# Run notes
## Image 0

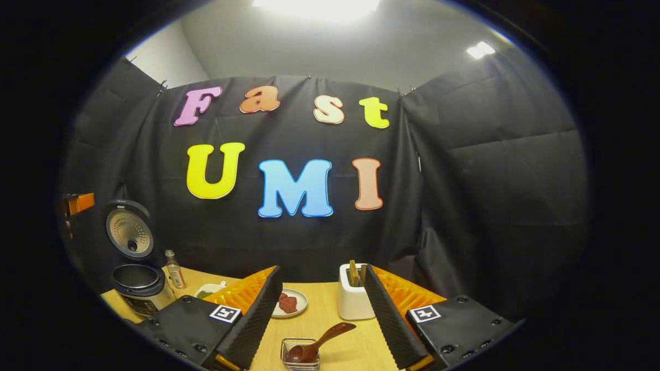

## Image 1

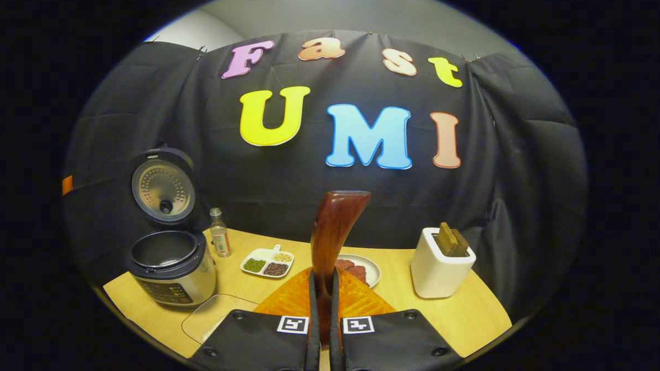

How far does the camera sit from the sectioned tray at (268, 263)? 50.4 cm
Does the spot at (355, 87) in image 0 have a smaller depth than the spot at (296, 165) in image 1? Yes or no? No
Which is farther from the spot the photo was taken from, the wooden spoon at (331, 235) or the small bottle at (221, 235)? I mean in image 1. The small bottle
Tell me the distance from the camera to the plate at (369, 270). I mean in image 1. 48.5 cm
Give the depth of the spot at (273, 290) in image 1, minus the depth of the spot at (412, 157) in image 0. -62.0 cm
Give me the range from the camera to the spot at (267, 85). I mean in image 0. 93.8 cm
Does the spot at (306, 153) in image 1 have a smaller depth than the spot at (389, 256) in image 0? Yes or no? Yes
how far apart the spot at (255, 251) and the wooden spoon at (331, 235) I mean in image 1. 58.6 cm
